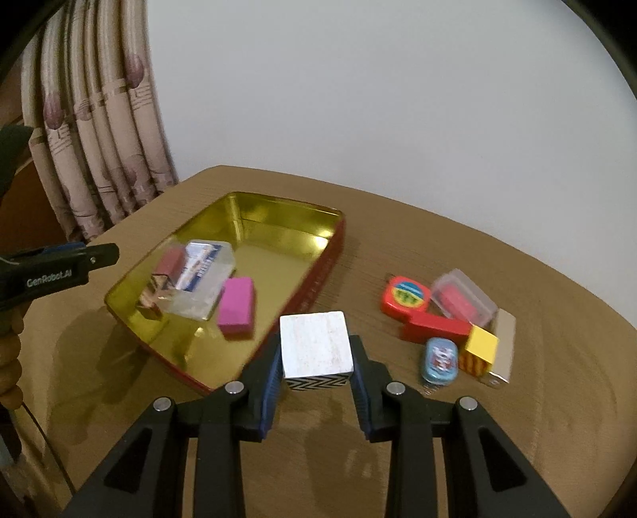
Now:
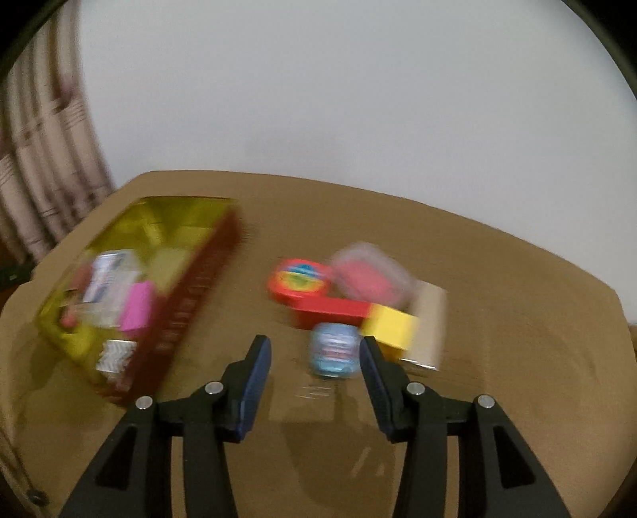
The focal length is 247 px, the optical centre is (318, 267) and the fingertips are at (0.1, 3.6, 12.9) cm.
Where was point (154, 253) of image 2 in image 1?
[241, 249]
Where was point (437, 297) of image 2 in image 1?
[510, 323]
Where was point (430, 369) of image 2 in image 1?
[506, 382]
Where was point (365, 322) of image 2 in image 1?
[461, 338]
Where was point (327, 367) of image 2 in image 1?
[438, 376]
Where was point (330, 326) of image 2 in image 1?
[438, 340]
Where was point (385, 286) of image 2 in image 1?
[474, 310]
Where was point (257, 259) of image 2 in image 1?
[360, 271]
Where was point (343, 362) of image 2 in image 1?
[450, 371]
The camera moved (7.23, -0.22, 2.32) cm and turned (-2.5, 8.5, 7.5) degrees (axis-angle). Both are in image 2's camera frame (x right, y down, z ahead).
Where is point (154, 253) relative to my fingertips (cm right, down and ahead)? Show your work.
In image 1: (241, 249)
Lens distortion: too large to triangulate
Depth: about 27.3 cm
Right of the camera: about -21.7 cm
Down from the camera: about -1.8 cm
Offset = (right, down, depth) - fingertips = (-21.7, -1.8, 27.3) - (0.1, 3.6, 12.9) = (-21.8, -5.4, 14.4) cm
Between the fingers? no
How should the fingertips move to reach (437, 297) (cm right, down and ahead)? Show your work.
In image 1: (510, 323)
Lens distortion: too large to triangulate
Depth: about 20.2 cm
Right of the camera: about 10.6 cm
Down from the camera: about 2.7 cm
Offset = (right, down, depth) - fingertips = (10.6, 2.7, 20.2) - (0.1, 3.6, 12.9) = (10.5, -0.9, 7.3) cm
Between the fingers? no
